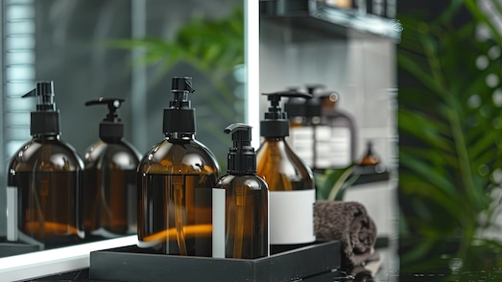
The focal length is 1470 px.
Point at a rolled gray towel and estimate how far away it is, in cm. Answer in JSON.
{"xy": [346, 228], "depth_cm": 173.6}
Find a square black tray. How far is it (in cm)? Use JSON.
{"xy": [212, 268], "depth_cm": 152.7}
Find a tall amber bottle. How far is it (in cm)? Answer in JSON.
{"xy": [178, 184], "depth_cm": 158.7}
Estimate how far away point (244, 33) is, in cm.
197.6
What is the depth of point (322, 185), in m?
2.043
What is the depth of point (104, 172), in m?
1.714
